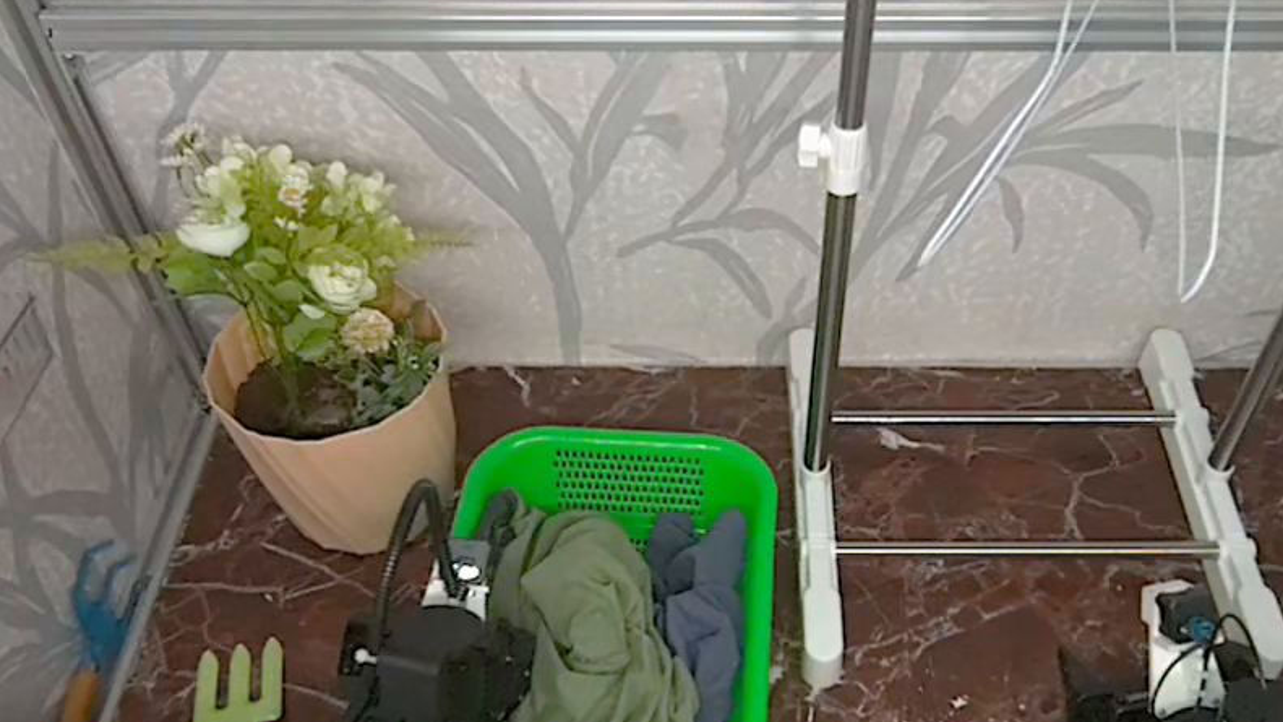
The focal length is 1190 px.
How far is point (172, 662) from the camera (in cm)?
101.7
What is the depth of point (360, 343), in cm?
99.8
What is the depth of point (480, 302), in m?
1.208
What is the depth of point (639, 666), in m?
0.870
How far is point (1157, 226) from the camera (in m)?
1.147
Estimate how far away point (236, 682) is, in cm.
99.9
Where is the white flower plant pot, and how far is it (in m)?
(328, 357), 0.995 m
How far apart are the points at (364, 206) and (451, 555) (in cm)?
32.5
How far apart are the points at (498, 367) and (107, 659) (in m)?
0.454
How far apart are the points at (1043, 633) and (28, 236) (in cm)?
91.8
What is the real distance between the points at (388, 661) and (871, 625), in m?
0.463
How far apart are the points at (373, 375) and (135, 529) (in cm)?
33.4
